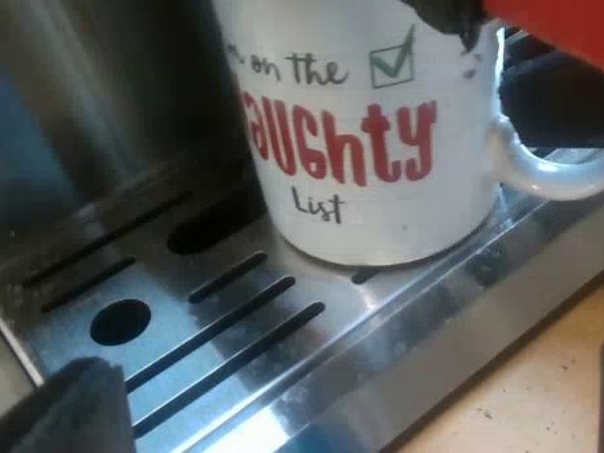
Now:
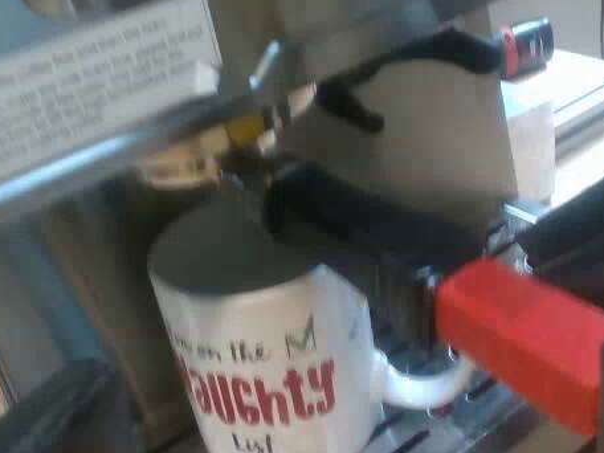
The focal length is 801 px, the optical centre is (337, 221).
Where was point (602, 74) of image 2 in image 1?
out of view
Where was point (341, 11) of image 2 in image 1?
out of view
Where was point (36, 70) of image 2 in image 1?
out of view
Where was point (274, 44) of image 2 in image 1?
out of view
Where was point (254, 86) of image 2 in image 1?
out of view
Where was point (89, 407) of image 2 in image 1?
on the gripper
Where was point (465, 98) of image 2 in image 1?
out of view
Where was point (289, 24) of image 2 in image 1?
out of view
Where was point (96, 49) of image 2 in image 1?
out of view
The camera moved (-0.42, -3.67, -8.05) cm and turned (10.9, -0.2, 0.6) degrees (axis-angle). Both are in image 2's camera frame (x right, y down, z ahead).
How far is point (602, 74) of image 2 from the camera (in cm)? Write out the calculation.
Same point in image 1: out of view, so can't triangulate
Depth ≈ 67.7 cm
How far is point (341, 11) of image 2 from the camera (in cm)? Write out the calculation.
Same point in image 1: out of view, so can't triangulate
Depth ≈ 22.0 cm
